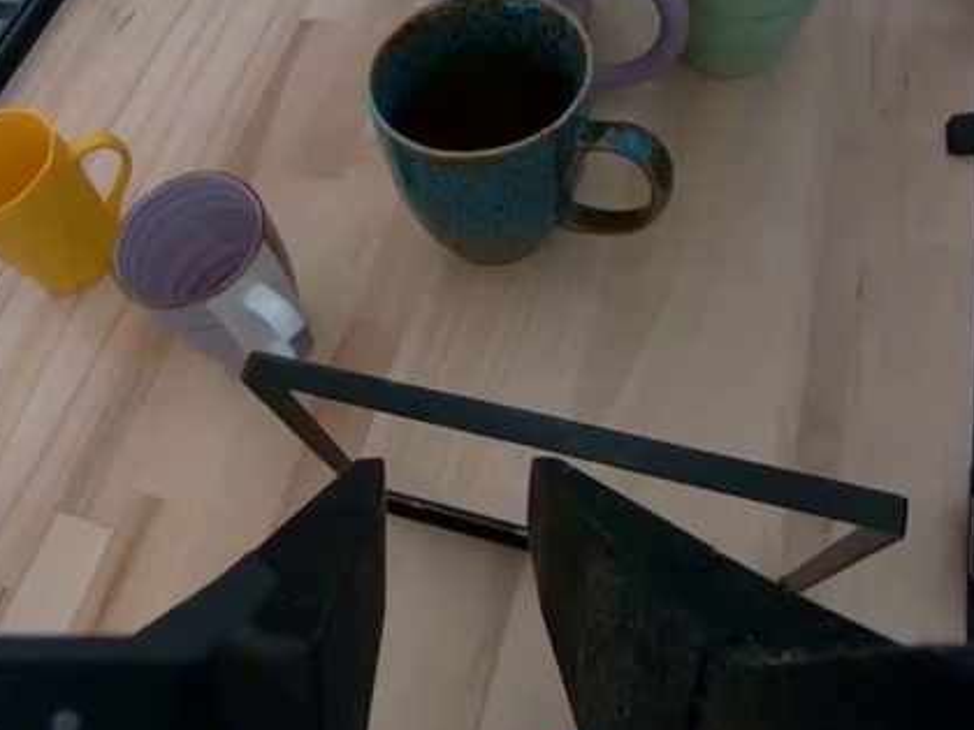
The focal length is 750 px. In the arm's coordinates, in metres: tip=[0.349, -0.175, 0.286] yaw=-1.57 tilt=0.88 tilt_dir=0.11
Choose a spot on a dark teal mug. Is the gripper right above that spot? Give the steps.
Dark teal mug: pixel (490, 123)
Where the gripper would land: (502, 709)
Error right in the picture ~ 0.015 m
Error up in the picture ~ 0.262 m
Picture right, in the arm's axes = (cos(yaw), sin(yaw)) = (cos(-1.57), sin(-1.57)) = (0.001, -1.000)
Picture up, in the arm's axes = (-sin(yaw), cos(yaw)) = (1.000, 0.001)
Move = error right * picture right + error up * picture up = 0.015 * (0.001, -1.000) + 0.262 * (1.000, 0.001) = (0.262, -0.015) m
Target = tip + move = (0.349, -0.175) + (0.262, -0.015) = (0.611, -0.190) m
Length of the move = sqrt(0.262**2 + (-0.015)**2) = 0.262 m
Lined up (within 0.02 m)? 0.262 >= 0.02, so no
